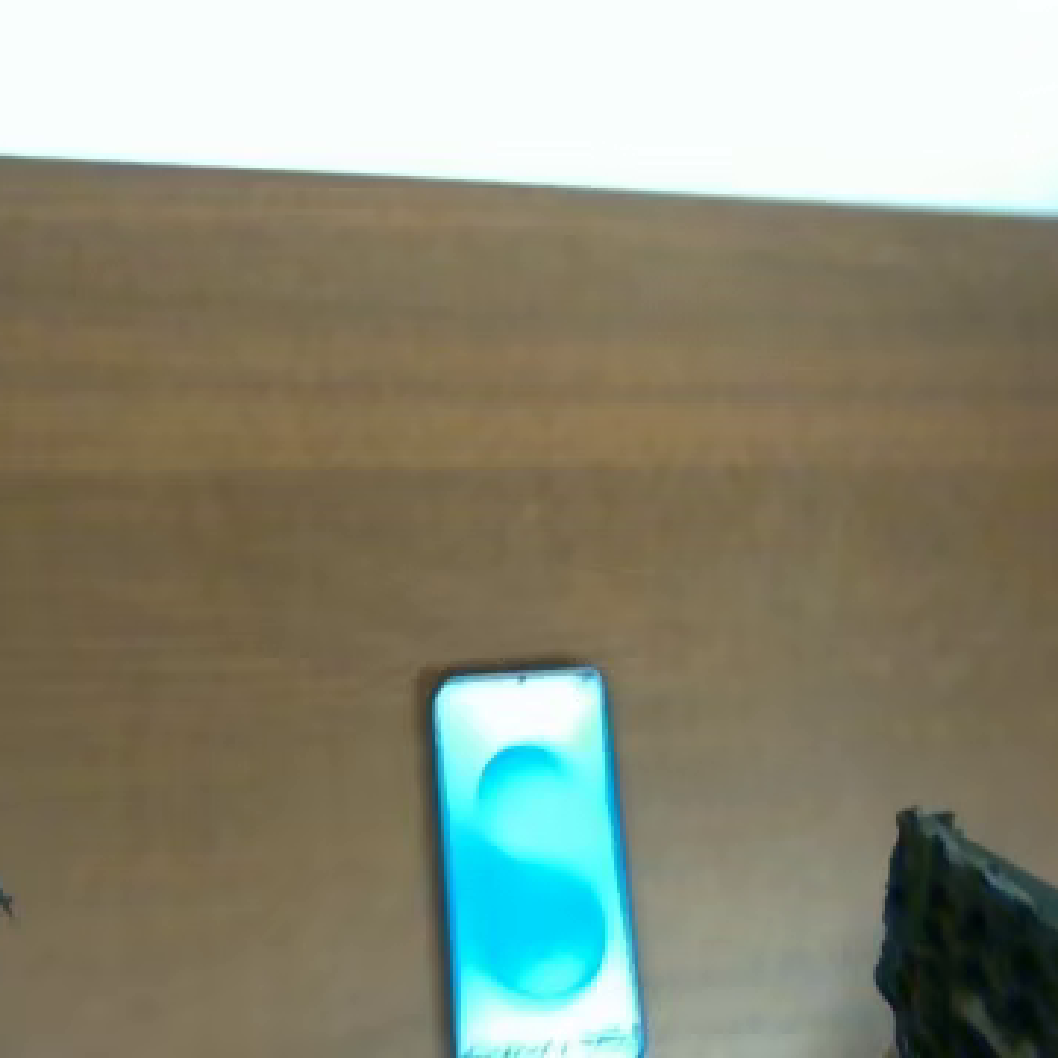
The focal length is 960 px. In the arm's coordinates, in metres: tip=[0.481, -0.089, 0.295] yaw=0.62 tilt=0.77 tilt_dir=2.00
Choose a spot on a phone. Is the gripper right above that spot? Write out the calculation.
Phone: pixel (539, 906)
Where the gripper would land: (304, 833)
Error right in the picture ≈ 0.094 m
Error up in the picture ≈ -0.027 m
Picture right, in the arm's axes = (cos(yaw), sin(yaw)) = (cos(0.62), sin(0.62)) = (0.814, 0.581)
Picture up, in the arm's axes = (-sin(yaw), cos(yaw)) = (-0.581, 0.814)
Move = error right · picture right + error up · picture up = 0.094 · (0.814, 0.581) + (-0.027) · (-0.581, 0.814) = (0.092, 0.033) m
Goal = tip + move = (0.481, -0.089) + (0.092, 0.033) = (0.573, -0.056) m
Distance to move = √(0.092² + 0.033²) = 0.098 m
Lined up (within 0.02 m)? 0.098 ≥ 0.02, so no
